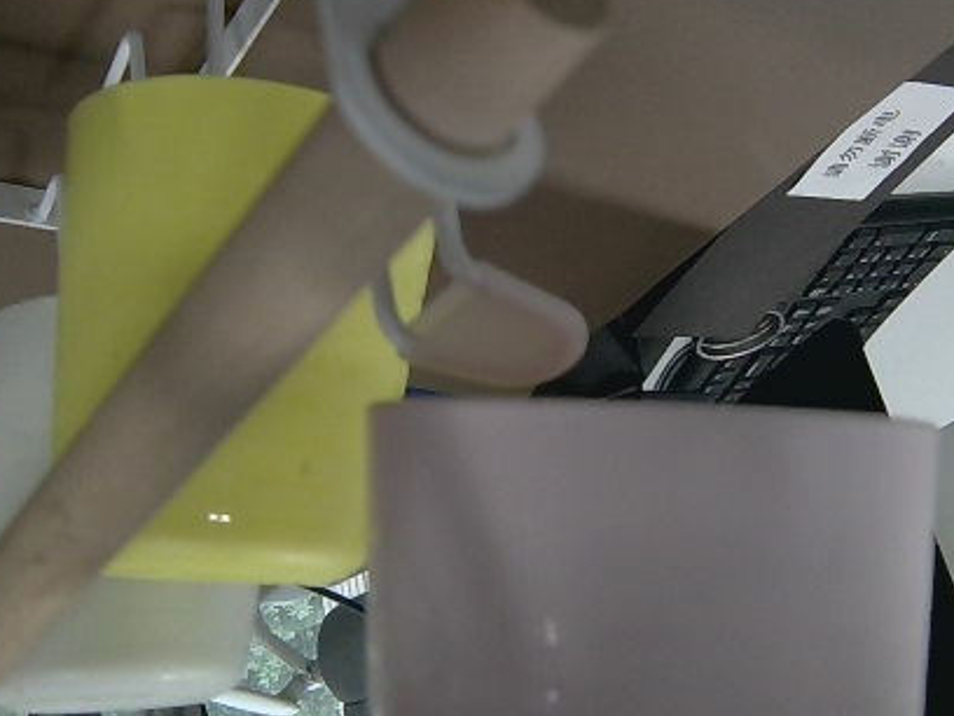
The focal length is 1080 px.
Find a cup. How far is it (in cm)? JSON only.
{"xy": [651, 611], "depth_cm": 10.2}
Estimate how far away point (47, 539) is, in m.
0.131
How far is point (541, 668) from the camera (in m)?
0.104
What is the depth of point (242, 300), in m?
0.101
